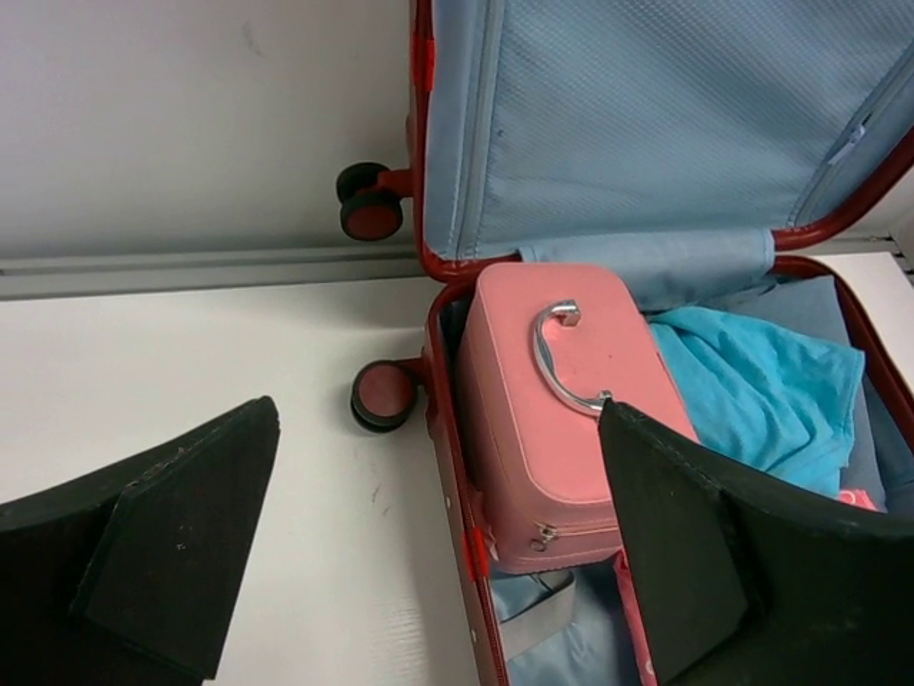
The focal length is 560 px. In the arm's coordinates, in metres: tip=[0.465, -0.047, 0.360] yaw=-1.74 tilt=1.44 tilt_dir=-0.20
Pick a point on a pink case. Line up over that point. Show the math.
Pink case: at (537, 470)
Going straight down, the gripper lands at: (367, 603)
Offset right in the image ≈ 0.085 m
Offset up in the image ≈ 0.048 m
Image right, in the arm's axes = (cos(yaw), sin(yaw)) = (cos(-1.74), sin(-1.74)) = (-0.168, -0.986)
Image up, in the arm's axes = (-sin(yaw), cos(yaw)) = (0.986, -0.168)
Move = offset right × image right + offset up × image up = 0.085 × (-0.168, -0.986) + 0.048 × (0.986, -0.168) = (0.033, -0.092) m
Target = tip + move = (0.465, -0.047) + (0.033, -0.092) = (0.498, -0.139) m
Length of the move = √(0.033² + (-0.092)²) = 0.098 m
Lined up already (within 0.02 m)? 0.098 ≥ 0.02, so no
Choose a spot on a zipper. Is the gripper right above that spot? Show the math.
Zipper: at (480, 127)
Going straight down, the gripper lands at: (367, 603)
Offset right in the image ≈ 0.042 m
Offset up in the image ≈ 0.264 m
Image right, in the arm's axes = (cos(yaw), sin(yaw)) = (cos(-1.74), sin(-1.74)) = (-0.168, -0.986)
Image up, in the arm's axes = (-sin(yaw), cos(yaw)) = (0.986, -0.168)
Move = offset right × image right + offset up × image up = 0.042 × (-0.168, -0.986) + 0.264 × (0.986, -0.168) = (0.253, -0.086) m
Target = tip + move = (0.465, -0.047) + (0.253, -0.086) = (0.718, -0.133) m
Length of the move = √(0.253² + (-0.086)²) = 0.267 m
Lined up (within 0.02 m)? 0.267 ≥ 0.02, so no
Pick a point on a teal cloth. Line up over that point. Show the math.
Teal cloth: at (769, 392)
Going straight down, the gripper lands at: (367, 603)
Offset right in the image ≈ 0.312 m
Offset up in the image ≈ 0.148 m
Image right, in the arm's axes = (cos(yaw), sin(yaw)) = (cos(-1.74), sin(-1.74)) = (-0.168, -0.986)
Image up, in the arm's axes = (-sin(yaw), cos(yaw)) = (0.986, -0.168)
Move = offset right × image right + offset up × image up = 0.312 × (-0.168, -0.986) + 0.148 × (0.986, -0.168) = (0.094, -0.332) m
Target = tip + move = (0.465, -0.047) + (0.094, -0.332) = (0.559, -0.379) m
Length of the move = √(0.094² + (-0.332)²) = 0.345 m
Lined up already (within 0.02 m)? 0.345 ≥ 0.02, so no
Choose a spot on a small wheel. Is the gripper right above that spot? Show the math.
Small wheel: at (373, 213)
Going straight down, the gripper lands at: (367, 603)
Offset right in the image ≈ -0.025 m
Offset up in the image ≈ 0.296 m
Image right, in the arm's axes = (cos(yaw), sin(yaw)) = (cos(-1.74), sin(-1.74)) = (-0.168, -0.986)
Image up, in the arm's axes = (-sin(yaw), cos(yaw)) = (0.986, -0.168)
Move = offset right × image right + offset up × image up = -0.025 × (-0.168, -0.986) + 0.296 × (0.986, -0.168) = (0.296, -0.025) m
Target = tip + move = (0.465, -0.047) + (0.296, -0.025) = (0.761, -0.072) m
Length of the move = √(0.296² + (-0.025)²) = 0.297 m
Lined up (within 0.02 m)? 0.297 ≥ 0.02, so no
